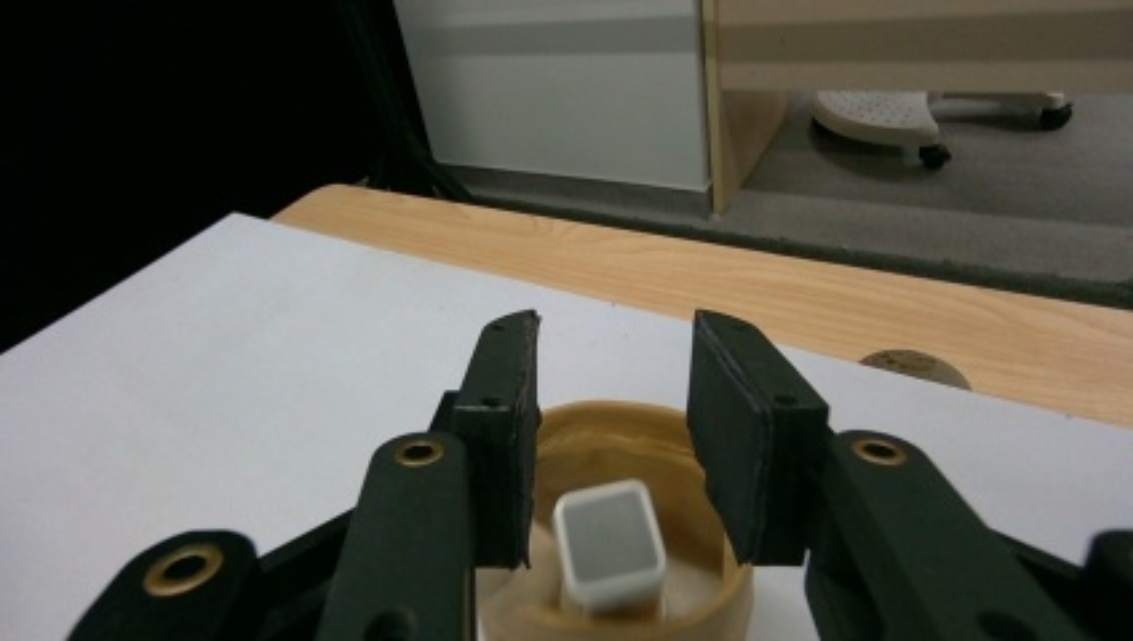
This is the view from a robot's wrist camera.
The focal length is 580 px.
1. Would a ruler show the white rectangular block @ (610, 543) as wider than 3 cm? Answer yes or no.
No.
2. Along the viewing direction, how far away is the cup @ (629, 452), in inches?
6.8 in.
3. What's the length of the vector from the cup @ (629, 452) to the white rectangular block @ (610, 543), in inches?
3.0 in.
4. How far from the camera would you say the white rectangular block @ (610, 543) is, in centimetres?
9.7 cm.
